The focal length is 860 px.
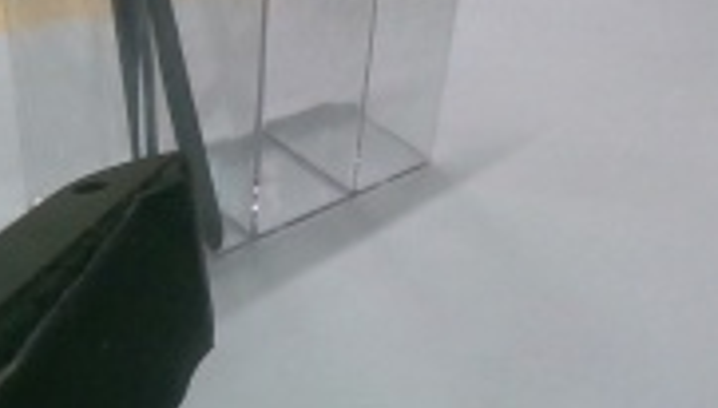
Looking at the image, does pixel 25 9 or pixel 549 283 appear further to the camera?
pixel 549 283

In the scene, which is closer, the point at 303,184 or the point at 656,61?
the point at 303,184

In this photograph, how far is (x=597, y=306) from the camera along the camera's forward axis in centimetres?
27.0

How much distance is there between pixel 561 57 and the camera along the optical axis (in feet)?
1.398

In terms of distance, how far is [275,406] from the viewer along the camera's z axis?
231 millimetres

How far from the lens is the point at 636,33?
46.3 cm

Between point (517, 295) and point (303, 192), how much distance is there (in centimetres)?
7.6

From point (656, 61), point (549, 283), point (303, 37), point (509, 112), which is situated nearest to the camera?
point (303, 37)

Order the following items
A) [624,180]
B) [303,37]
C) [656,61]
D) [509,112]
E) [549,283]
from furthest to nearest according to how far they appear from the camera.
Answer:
[656,61], [509,112], [624,180], [549,283], [303,37]

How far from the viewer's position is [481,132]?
0.355 meters

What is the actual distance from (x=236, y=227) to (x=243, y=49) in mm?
60

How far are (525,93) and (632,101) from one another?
53mm

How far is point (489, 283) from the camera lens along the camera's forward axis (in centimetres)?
27.6

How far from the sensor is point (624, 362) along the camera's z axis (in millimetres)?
249

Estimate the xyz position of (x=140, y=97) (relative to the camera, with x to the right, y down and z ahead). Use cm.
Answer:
(-5.3, -2.7, 22.6)

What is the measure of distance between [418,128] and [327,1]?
0.077 m

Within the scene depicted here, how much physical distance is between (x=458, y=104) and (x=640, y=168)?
8.4cm

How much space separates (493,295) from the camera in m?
0.271

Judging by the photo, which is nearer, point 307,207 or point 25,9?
point 25,9

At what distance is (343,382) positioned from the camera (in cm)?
23.9

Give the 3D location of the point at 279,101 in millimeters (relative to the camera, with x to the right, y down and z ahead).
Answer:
(-22, -30, 259)

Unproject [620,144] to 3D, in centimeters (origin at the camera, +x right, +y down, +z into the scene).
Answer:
(11.2, -2.5, 35.7)

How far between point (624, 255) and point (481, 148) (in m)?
0.078
